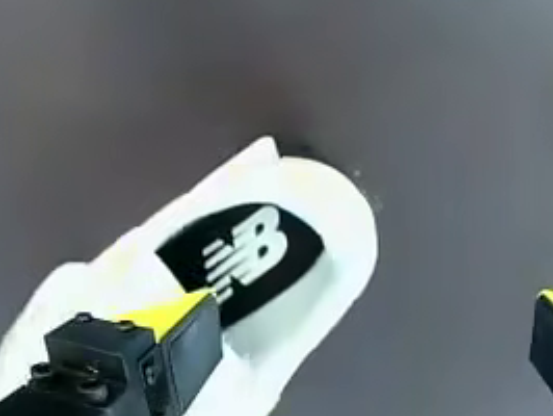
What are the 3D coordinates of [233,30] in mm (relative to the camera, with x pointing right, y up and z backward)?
(-30, 109, -257)

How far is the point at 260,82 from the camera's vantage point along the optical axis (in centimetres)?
26.1

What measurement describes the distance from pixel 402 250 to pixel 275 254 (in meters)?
0.096

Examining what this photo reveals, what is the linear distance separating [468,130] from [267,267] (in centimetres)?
16.6

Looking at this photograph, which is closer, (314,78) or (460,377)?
(314,78)

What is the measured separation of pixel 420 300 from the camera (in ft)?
0.914

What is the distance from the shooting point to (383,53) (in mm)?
266

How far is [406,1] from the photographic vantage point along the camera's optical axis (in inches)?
10.43

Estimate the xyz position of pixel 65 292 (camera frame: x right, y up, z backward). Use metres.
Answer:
(-0.135, -0.056, -0.252)

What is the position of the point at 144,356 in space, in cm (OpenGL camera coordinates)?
(-2.6, -2.8, -7.7)

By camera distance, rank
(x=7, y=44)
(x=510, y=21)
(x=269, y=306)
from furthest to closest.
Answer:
1. (x=510, y=21)
2. (x=7, y=44)
3. (x=269, y=306)

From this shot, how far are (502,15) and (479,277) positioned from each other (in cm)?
19.7

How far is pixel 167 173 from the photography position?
0.852 feet

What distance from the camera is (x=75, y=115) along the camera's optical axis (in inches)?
9.94

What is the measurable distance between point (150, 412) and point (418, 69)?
0.857 ft

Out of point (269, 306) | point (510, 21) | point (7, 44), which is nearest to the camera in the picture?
point (269, 306)

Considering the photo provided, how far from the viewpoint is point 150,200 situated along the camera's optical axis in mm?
260

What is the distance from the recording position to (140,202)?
26.0 centimetres

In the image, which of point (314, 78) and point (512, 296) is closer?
point (314, 78)

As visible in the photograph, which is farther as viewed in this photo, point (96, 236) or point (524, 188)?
point (524, 188)

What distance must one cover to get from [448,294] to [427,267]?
2.6 cm

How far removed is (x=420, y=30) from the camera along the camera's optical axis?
267mm

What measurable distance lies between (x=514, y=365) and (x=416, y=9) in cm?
27.9
